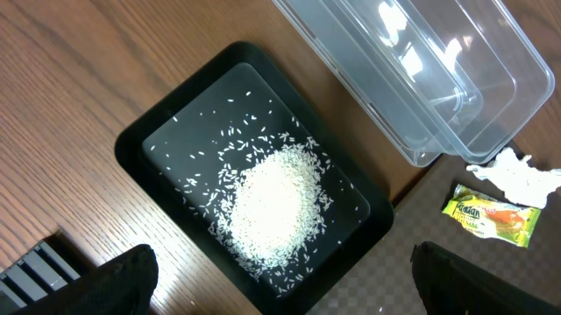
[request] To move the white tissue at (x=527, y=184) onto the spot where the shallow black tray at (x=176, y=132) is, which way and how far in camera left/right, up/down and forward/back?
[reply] Left 0.453 m, up 0.065 m, back 0.056 m
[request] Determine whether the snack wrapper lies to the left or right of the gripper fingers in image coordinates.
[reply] Right
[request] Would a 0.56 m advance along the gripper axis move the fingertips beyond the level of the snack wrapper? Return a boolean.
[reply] True
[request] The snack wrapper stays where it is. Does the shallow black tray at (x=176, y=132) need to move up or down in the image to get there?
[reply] Down
